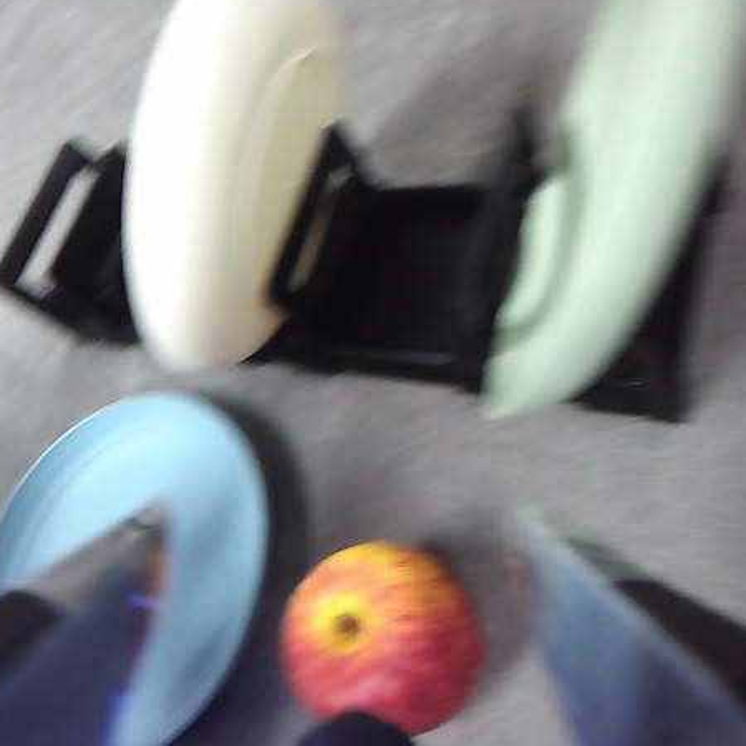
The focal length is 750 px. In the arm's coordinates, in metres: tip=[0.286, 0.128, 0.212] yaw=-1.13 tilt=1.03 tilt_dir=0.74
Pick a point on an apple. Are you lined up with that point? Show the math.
Apple: pixel (382, 630)
Going straight down, the gripper lands at: (570, 711)
Offset right in the image ≈ -0.050 m
Offset up in the image ≈ 0.019 m
Image right, in the arm's axes = (cos(yaw), sin(yaw)) = (cos(-1.13), sin(-1.13)) = (0.427, -0.904)
Image up, in the arm's axes = (-sin(yaw), cos(yaw)) = (0.904, 0.427)
Move = offset right × image right + offset up × image up = -0.050 × (0.427, -0.904) + 0.019 × (0.904, 0.427) = (-0.004, 0.053) m
New position = tip + move = (0.286, 0.128) + (-0.004, 0.053) = (0.282, 0.181) m
Length of the move = √((-0.004)² + 0.053²) = 0.053 m
Lined up (within 0.02 m)? 0.053 ≥ 0.02, so no
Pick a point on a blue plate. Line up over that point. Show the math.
Blue plate: pixel (150, 448)
Going straight down, the gripper lands at: (570, 711)
Offset right in the image ≈ -0.220 m
Offset up in the image ≈ 0.157 m
Image right, in the arm's axes = (cos(yaw), sin(yaw)) = (cos(-1.13), sin(-1.13)) = (0.427, -0.904)
Image up, in the arm's axes = (-sin(yaw), cos(yaw)) = (0.904, 0.427)
Move = offset right × image right + offset up × image up = -0.220 × (0.427, -0.904) + 0.157 × (0.904, 0.427) = (0.048, 0.266) m
New position = tip + move = (0.286, 0.128) + (0.048, 0.266) = (0.334, 0.394) m
Length of the move = √(0.048² + 0.266²) = 0.270 m
Lined up before the move (within 0.02 m)? 0.270 ≥ 0.02, so no
